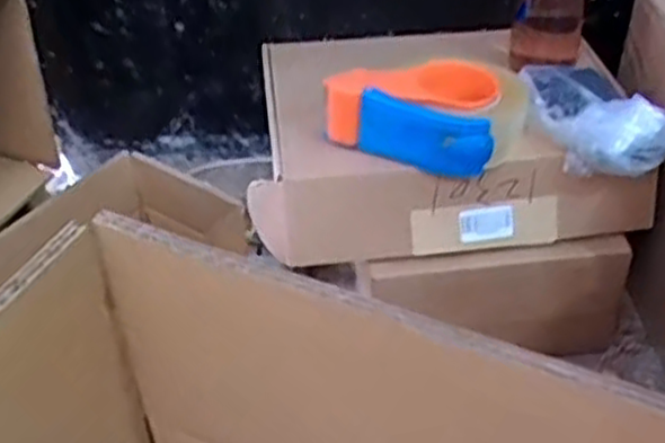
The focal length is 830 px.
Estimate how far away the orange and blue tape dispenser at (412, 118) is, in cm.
75.2
